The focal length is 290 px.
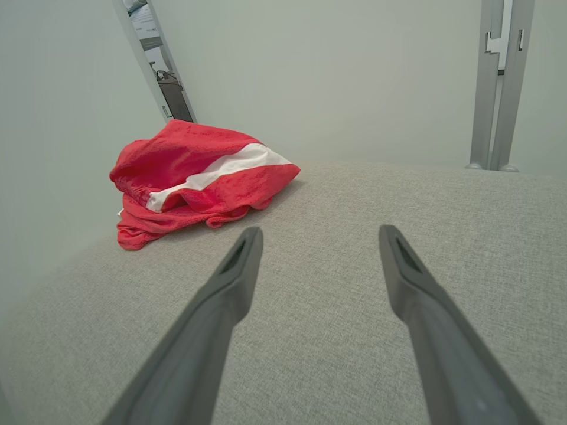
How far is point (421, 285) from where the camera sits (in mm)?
79

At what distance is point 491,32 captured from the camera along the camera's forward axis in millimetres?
484

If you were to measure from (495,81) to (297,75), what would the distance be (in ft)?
1.538

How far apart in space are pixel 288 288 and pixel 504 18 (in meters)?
0.595

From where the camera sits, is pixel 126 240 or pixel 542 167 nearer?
pixel 126 240

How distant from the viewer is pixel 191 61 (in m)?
1.015

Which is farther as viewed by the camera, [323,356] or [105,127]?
[105,127]

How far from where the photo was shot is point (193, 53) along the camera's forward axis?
0.986 metres

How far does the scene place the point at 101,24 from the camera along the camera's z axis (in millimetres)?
751

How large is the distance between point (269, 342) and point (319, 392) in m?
0.055

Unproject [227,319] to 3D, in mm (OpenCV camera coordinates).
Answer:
(-14, 28, 78)

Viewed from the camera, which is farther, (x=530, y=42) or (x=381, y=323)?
(x=530, y=42)

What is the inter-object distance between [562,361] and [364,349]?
11.5 centimetres

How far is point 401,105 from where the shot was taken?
65.1 centimetres

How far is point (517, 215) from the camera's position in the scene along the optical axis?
25.7cm

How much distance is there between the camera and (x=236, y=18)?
2.658ft

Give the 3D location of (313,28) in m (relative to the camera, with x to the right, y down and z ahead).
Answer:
(0.074, -0.442, 0.688)
